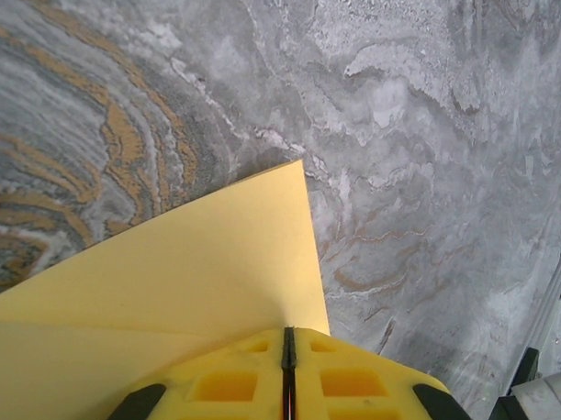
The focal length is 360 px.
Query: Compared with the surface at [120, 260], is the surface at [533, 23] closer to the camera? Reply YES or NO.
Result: NO.
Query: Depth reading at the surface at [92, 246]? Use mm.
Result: 61 millimeters.
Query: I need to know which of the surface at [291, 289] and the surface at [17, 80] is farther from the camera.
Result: The surface at [291, 289].
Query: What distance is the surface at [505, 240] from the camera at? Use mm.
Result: 265 millimeters.
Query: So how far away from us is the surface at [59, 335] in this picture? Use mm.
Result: 57 millimeters.
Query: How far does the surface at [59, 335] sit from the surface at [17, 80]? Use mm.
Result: 39 millimeters.
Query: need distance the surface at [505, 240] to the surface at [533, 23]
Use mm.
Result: 152 millimeters.
